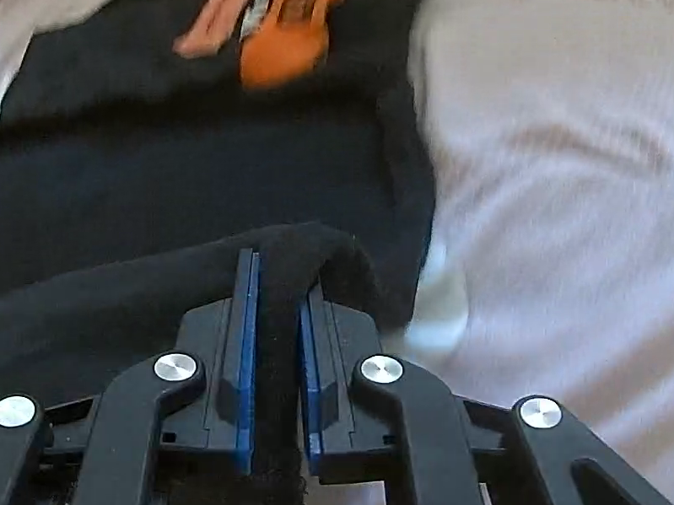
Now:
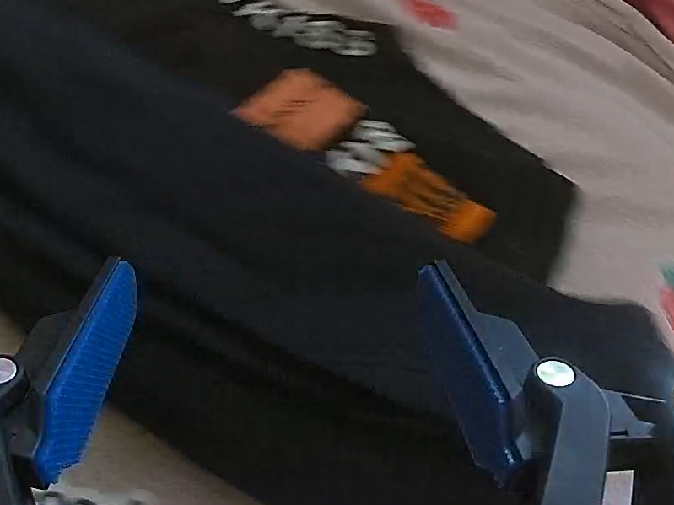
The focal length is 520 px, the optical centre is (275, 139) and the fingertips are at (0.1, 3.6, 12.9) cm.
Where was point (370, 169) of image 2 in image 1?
[259, 18]
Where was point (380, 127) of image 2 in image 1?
out of view
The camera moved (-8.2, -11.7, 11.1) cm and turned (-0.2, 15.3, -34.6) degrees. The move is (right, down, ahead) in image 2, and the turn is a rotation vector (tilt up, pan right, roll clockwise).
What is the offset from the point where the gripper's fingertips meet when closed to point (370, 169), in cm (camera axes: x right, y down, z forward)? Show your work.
Match in image 1: (259, 18)
Lens distortion: small
Corrected for the turn = (259, 18) rotated by (0.2, -15.3, 34.6) degrees = (200, -16)
Shift in y = -16 − 169 = -185 px
Pixels from centre = -16 − 139 = -155 px
Depth = (focal length × move down − pixels from centre × move ahead) / shift = (520 × (-11.7) − (-155) × 11.1) / (-185) = (-6084 − (-1720.5)) / (-185) = -4363.5 / (-185) = 23.6 cm
Right of the camera = (x − centre x) × depth / focal length = (370 − 275) × 23.6 / 520 = 4.3 cm
Down from the camera = (y − centre y) × depth / focal length = (169 − 139) × 23.6 / 520 = 1.4 cm
From the fingertips = (right, down, depth) − fingertips = (4.3, 1.4, 23.6) − (0.1, 3.6, 12.9) = (4.2, -2.2, 10.7) cm
Between the fingers? no
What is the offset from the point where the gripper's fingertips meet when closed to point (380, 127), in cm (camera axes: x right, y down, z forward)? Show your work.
Match in image 1: out of view, so can't triangulate
Estimated depth ≈ 24.3 cm
Right of the camera = (x − centre x) × depth / focal length = (380 − 275) × 24.3 / 520 = 4.9 cm
Down from the camera = (y − centre y) × depth / focal length = (127 − 139) × 24.3 / 520 = -0.6 cm
From the fingertips = (right, down, depth) − fingertips = (4.9, -0.6, 24.3) − (0.1, 3.6, 12.9) = (4.8, -4.2, 11.4) cm
Between the fingers? no
